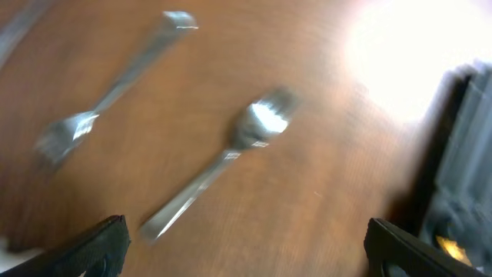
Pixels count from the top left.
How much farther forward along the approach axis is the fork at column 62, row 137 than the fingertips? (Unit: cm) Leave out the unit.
13.3

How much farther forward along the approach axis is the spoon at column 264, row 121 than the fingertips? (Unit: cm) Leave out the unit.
13.1

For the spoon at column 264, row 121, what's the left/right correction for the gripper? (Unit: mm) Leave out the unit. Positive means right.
17

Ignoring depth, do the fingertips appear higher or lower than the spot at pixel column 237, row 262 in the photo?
higher

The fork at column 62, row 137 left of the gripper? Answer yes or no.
yes

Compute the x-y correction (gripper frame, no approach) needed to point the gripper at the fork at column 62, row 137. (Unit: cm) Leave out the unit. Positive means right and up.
-16.6, -2.3

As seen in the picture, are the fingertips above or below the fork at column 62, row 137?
below

